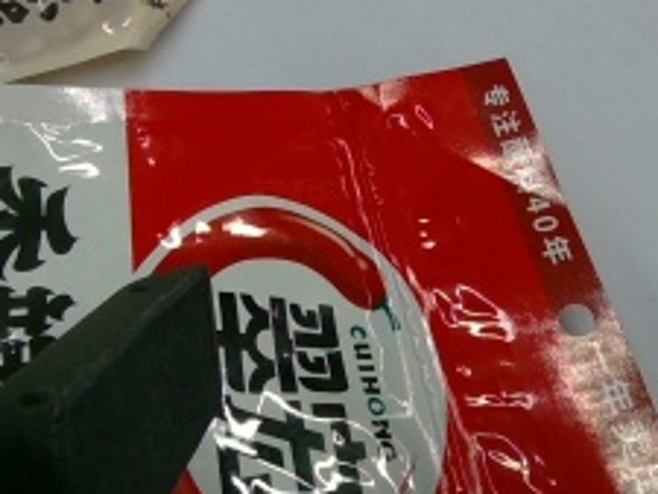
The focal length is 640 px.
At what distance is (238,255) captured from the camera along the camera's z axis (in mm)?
143

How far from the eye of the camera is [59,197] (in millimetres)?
145

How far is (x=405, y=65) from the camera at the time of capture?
184mm

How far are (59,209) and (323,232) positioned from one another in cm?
5.5

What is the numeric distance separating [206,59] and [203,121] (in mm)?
22

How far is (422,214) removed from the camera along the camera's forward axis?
153 millimetres

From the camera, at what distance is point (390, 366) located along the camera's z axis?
0.134 m

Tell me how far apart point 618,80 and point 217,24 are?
125mm

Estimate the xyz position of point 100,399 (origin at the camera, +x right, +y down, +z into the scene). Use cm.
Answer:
(-2.2, 1.5, 6.8)

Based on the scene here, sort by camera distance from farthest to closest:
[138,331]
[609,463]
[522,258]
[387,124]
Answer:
[387,124] > [522,258] > [609,463] > [138,331]

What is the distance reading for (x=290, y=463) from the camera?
0.401 ft

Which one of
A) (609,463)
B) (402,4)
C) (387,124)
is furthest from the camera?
(402,4)

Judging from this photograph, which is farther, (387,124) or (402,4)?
(402,4)

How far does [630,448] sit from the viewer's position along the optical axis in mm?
122

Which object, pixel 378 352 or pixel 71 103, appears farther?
pixel 71 103

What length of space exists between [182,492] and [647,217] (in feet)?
0.449

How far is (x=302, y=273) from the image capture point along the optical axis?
0.143 meters

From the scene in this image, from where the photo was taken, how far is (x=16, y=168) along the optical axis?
0.147 metres

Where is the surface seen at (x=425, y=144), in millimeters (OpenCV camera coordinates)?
(25, -27, 163)

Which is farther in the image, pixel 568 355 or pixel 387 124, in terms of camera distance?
pixel 387 124

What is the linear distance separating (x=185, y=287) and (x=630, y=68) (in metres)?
0.178

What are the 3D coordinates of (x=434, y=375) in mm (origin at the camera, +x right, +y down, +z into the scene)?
(23, 27, 133)
